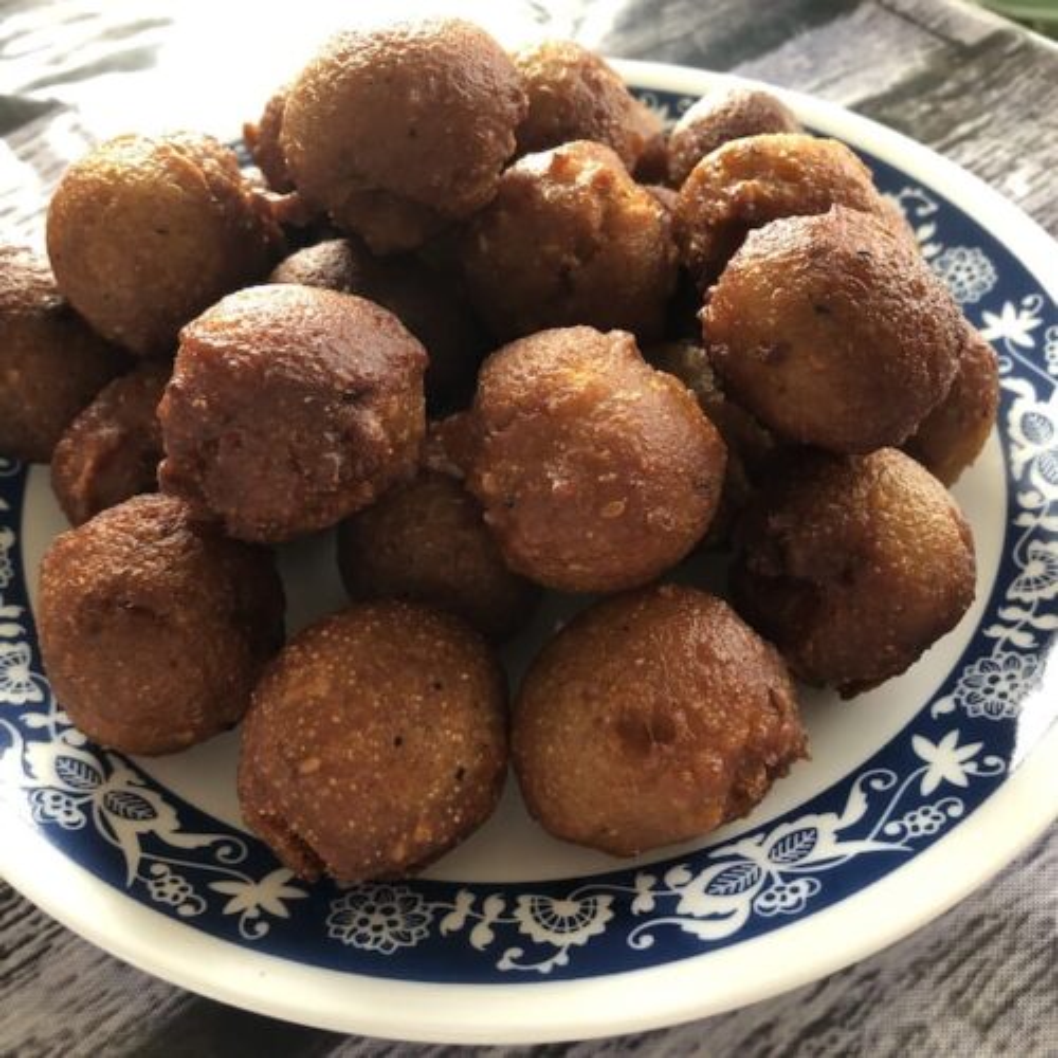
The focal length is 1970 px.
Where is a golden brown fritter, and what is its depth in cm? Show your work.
Location: (652, 722)
Edges: (519, 779), (783, 665)
Apparent span = sqrt((783 - 519)^2 + (779 - 665)^2) = 288 px
True span: about 4.7 cm
Distance = focal length * true span / apparent span = 1970 * 4.7 / 288 = 32.1 cm
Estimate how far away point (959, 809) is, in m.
0.33
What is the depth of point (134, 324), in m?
0.36
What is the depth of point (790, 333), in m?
0.33
